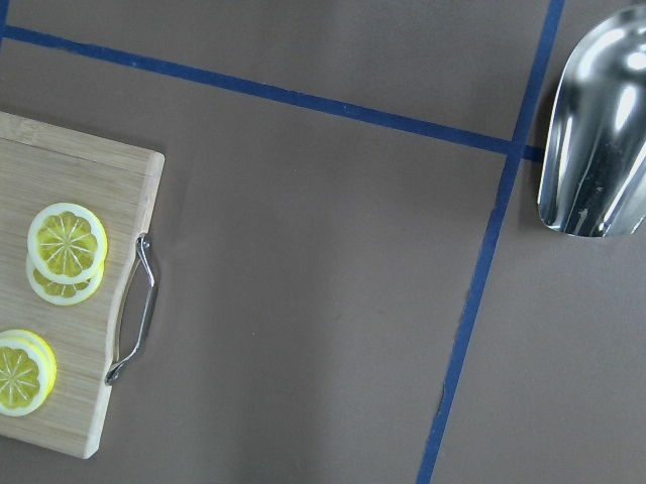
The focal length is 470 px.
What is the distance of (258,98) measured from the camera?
0.348 metres

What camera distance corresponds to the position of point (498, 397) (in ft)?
1.144

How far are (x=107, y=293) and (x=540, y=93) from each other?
34.8 centimetres

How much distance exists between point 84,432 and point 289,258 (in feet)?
0.680

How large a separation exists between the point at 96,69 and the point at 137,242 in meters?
0.137

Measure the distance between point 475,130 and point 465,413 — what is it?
211 millimetres

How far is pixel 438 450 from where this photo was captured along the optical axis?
354mm

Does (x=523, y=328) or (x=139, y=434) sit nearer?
(x=523, y=328)

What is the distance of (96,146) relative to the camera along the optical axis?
344 mm

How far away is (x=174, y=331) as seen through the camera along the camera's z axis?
1.192 ft

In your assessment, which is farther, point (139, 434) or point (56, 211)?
point (139, 434)

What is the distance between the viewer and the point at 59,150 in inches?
13.56

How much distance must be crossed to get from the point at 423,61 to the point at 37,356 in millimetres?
358

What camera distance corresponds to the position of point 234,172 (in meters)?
0.353

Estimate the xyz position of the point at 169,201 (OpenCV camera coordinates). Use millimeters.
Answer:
(-119, -30, 357)

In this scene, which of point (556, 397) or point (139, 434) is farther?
point (139, 434)

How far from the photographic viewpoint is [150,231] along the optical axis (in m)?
0.360

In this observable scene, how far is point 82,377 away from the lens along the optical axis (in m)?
0.355

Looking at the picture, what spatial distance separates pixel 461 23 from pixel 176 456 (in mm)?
393

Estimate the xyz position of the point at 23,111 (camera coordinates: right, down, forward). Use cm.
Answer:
(-23.3, -10.0, 36.1)

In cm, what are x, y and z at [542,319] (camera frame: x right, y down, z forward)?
(16.0, 5.8, 34.3)
